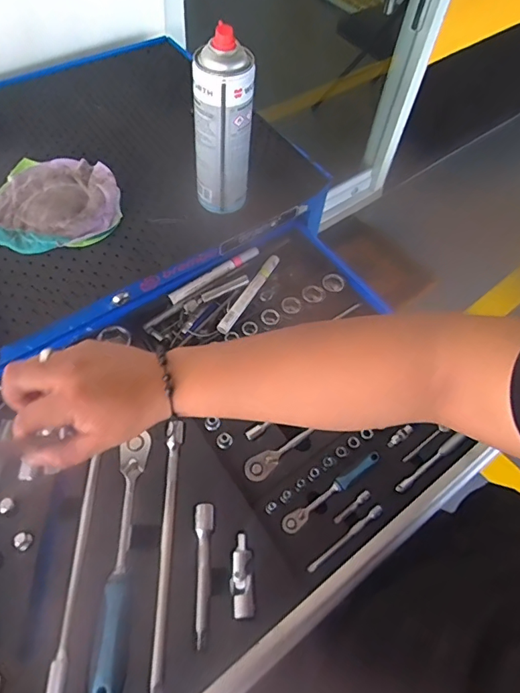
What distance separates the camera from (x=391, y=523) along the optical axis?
1.666 ft

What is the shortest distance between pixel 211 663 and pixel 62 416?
0.860 ft

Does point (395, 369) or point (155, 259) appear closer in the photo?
point (395, 369)

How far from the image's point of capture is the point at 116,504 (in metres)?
0.512

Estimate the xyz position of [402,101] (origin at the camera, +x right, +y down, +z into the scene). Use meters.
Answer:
(0.492, -0.845, 1.573)

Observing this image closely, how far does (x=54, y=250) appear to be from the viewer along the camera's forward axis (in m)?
0.559

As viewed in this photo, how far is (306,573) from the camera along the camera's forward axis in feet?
1.633

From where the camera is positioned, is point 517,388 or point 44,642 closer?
point 517,388

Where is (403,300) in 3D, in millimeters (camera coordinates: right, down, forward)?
(599, -198, 1993)

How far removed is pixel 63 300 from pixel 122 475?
20.3cm

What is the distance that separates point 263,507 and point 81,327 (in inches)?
11.91

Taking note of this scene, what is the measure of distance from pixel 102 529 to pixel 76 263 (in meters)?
0.292

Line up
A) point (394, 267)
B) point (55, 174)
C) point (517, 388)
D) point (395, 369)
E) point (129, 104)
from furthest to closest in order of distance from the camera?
point (394, 267) > point (129, 104) > point (55, 174) > point (395, 369) > point (517, 388)

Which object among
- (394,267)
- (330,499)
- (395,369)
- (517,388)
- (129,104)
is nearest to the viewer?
(517,388)

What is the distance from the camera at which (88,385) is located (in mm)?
379

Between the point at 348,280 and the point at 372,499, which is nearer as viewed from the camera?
the point at 372,499

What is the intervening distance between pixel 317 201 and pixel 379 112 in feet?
4.099

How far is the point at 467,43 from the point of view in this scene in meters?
1.748

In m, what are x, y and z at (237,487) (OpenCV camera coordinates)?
(-0.024, 0.147, 0.527)

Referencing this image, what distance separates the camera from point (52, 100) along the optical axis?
69.8 centimetres

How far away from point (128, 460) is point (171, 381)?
17.2 cm

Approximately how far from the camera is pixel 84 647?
45.6 centimetres

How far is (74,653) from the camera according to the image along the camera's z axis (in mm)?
453
